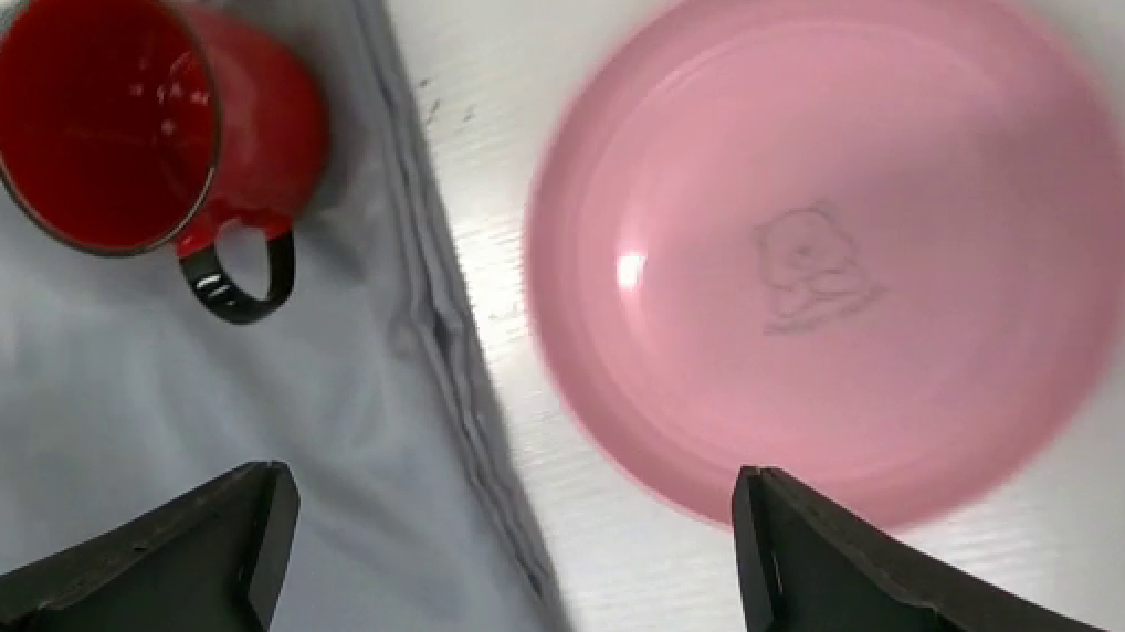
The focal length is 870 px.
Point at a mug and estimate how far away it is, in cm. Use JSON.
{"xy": [149, 120], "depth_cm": 34.9}
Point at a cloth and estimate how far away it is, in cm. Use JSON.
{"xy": [25, 392], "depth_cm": 39.9}
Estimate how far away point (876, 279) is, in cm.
31.2
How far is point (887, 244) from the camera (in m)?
0.309
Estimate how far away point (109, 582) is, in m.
0.093
